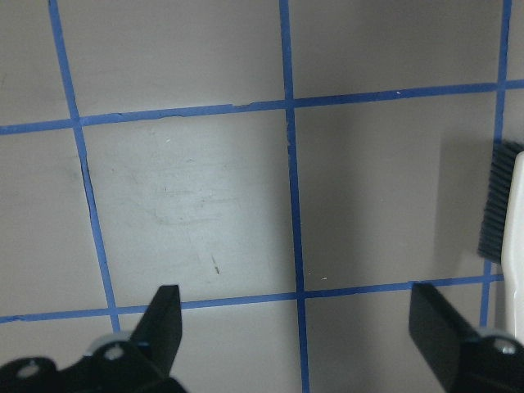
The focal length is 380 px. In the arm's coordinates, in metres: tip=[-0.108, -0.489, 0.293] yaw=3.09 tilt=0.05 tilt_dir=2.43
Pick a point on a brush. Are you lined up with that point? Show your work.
Brush: at (501, 245)
Where the gripper would land: (273, 169)
Error right in the image ≈ 0.282 m
Error up in the image ≈ -0.103 m
Image right, in the arm's axes = (cos(yaw), sin(yaw)) = (cos(3.09), sin(3.09)) = (-0.999, 0.052)
Image up, in the arm's axes = (-sin(yaw), cos(yaw)) = (-0.052, -0.999)
Move = error right × image right + error up × image up = 0.282 × (-0.999, 0.052) + (-0.103) × (-0.052, -0.999) = (-0.276, 0.118) m
Goal = tip + move = (-0.108, -0.489) + (-0.276, 0.118) = (-0.384, -0.371) m
Distance to move = √((-0.276)² + 0.118²) = 0.300 m
Lined up (within 0.02 m)? 0.300 ≥ 0.02, so no
